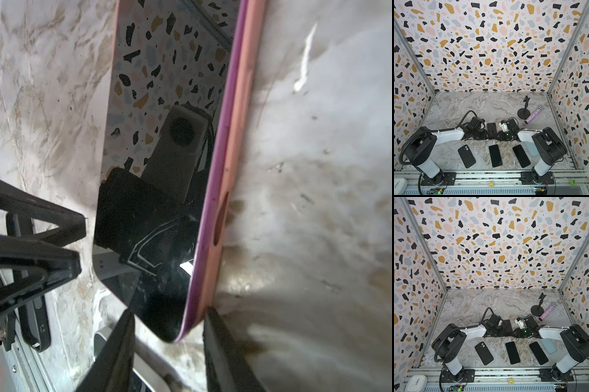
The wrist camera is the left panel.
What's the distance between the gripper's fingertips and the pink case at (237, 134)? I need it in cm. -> 7.6 cm
